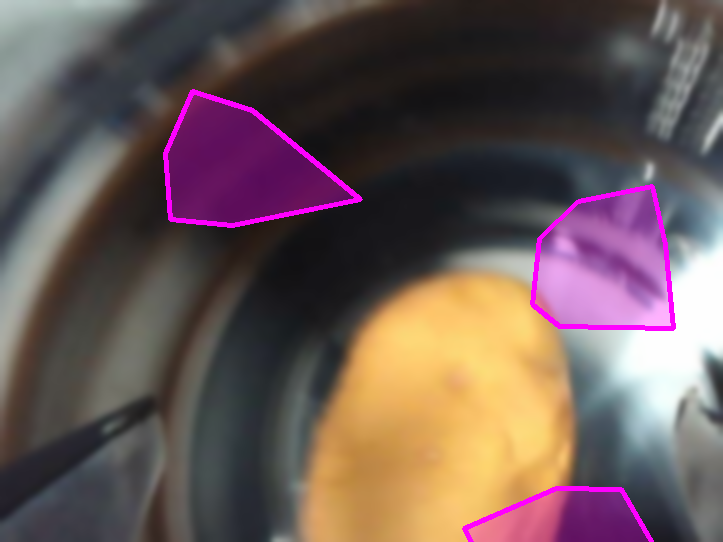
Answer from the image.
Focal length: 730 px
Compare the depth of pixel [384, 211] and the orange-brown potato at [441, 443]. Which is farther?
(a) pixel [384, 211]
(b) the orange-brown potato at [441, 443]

(a)

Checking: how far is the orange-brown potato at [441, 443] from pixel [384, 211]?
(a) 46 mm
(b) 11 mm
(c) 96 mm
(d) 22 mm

(c)

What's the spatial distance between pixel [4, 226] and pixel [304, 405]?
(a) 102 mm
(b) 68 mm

(a)

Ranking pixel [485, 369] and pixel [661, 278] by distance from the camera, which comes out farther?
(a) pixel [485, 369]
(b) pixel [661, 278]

(b)

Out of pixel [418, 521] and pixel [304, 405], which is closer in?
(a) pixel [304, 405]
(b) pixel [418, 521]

(b)

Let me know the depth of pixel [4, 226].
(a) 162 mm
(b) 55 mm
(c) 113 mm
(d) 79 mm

(a)

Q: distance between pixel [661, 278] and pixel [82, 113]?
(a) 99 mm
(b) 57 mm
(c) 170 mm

(c)

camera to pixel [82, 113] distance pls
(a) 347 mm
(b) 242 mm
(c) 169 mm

(c)

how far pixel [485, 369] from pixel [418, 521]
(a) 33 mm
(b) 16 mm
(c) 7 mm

(a)

